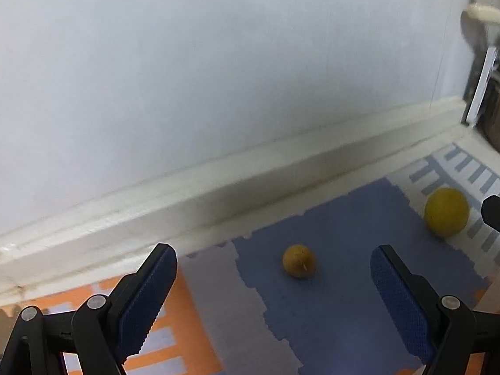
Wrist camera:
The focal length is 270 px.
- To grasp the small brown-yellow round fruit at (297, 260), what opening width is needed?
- 27 millimetres
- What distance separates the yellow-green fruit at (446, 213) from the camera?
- 214 millimetres
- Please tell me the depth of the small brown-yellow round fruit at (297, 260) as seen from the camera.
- 200 millimetres
